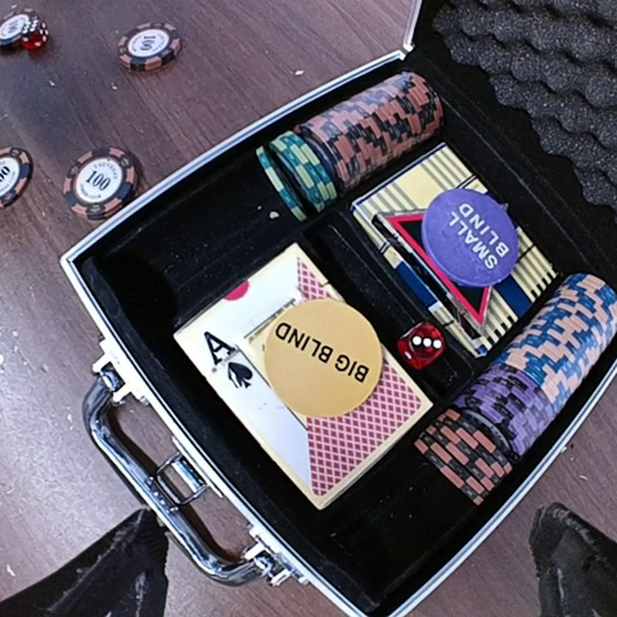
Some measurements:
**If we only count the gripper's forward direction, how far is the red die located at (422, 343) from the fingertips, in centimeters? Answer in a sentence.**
Along the gripper's pointing direction, the red die located at (422, 343) lies ahead of the fingertips by 10.4cm.

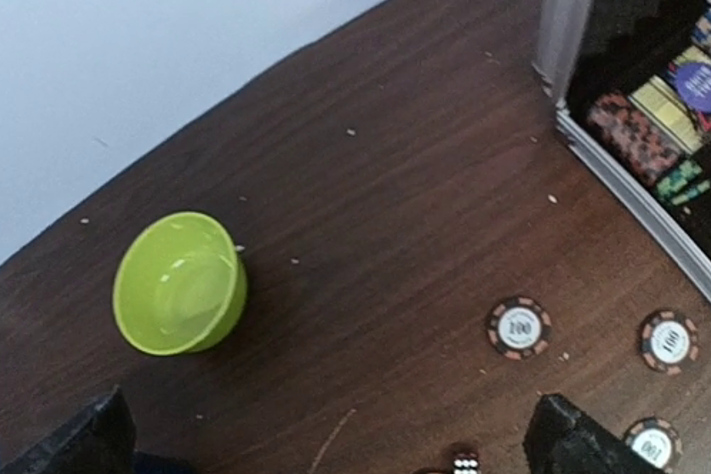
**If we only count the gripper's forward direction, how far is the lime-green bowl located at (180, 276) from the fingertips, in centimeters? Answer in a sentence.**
Along the gripper's pointing direction, the lime-green bowl located at (180, 276) lies ahead of the fingertips by 25.3cm.

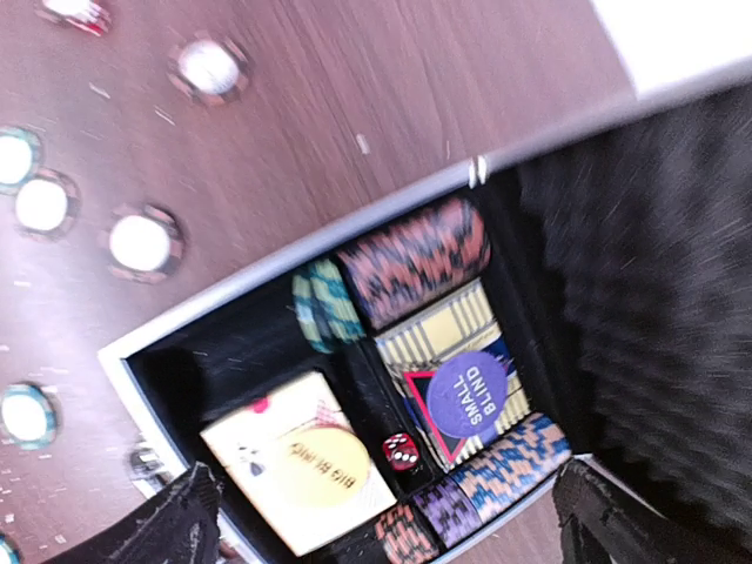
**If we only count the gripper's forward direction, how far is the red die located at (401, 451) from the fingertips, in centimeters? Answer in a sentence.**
Along the gripper's pointing direction, the red die located at (401, 451) lies ahead of the fingertips by 8.9cm.

